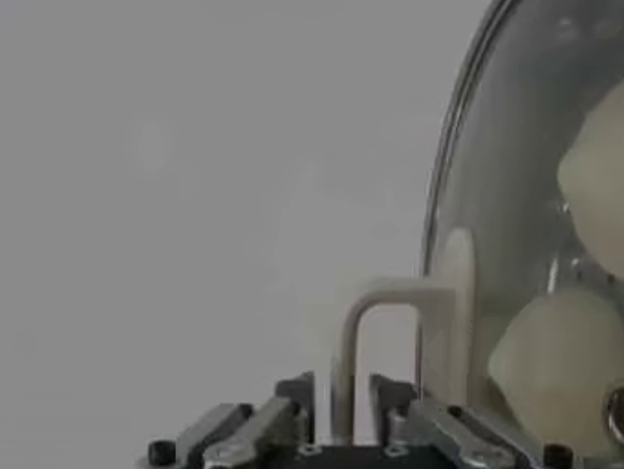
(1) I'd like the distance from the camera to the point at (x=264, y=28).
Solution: 21.2 inches
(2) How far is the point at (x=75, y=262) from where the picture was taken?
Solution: 21.0 inches
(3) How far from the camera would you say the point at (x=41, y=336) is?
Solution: 21.1 inches
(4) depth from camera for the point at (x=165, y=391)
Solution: 21.1 inches
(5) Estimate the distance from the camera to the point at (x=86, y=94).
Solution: 20.8 inches
